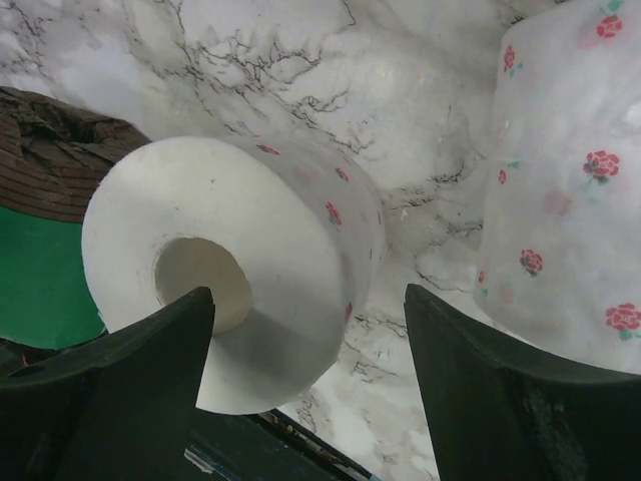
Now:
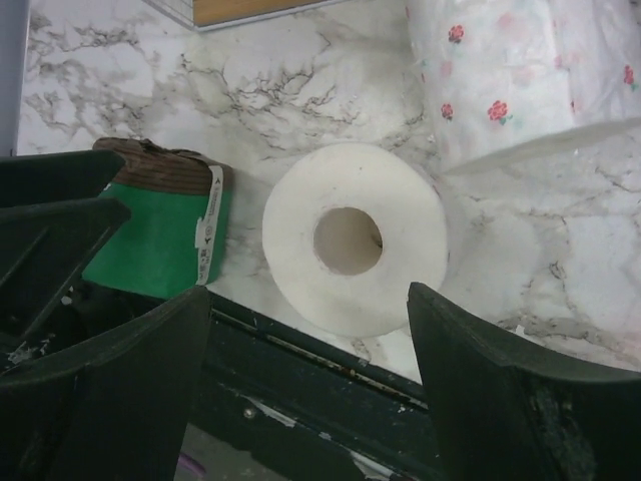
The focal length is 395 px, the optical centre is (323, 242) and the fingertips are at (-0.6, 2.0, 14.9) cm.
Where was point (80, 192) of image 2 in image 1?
out of view
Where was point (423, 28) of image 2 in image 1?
[537, 114]
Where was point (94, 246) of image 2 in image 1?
out of view
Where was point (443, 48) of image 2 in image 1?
[566, 172]
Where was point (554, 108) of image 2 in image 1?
out of view
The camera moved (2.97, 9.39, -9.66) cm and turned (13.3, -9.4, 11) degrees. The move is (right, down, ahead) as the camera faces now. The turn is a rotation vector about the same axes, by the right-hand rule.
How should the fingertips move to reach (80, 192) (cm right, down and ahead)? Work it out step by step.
In image 1: out of view, so can't triangulate
Estimated depth ≈ 24.6 cm
Right of the camera ≈ -15.3 cm
Down from the camera ≈ -3.1 cm
From the fingertips = (right, down, depth) - fingertips = (-15.3, -3.1, 24.6) - (-0.6, 2.0, 14.9) = (-14.7, -5.1, 9.7) cm
Would closing now pinch that exact spot? no
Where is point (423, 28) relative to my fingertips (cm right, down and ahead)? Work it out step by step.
In image 1: (537, 114)
Lens distortion: small
Corrected for the turn = (537, 114) rotated by (-13.3, 9.4, -11) degrees = (591, 156)
Disparity in x = 591 - 423 = 168 px
Pixels from centre = 591 - 323 = 268 px
Depth = (focal length × move right - pixels from centre × move ahead) / disparity = (395 × 2.97 - 268 × (-9.66)) / 168 = (1173.15 - (-2588.88)) / 168 = 3762.03 / 168 = 22.4 cm
Right of the camera ≈ 5.7 cm
Down from the camera ≈ -12.3 cm
From the fingertips = (right, down, depth) - fingertips = (5.7, -12.3, 22.4) - (-0.6, 2.0, 14.9) = (6.3, -14.3, 7.5) cm
Would closing now pinch that exact spot? no
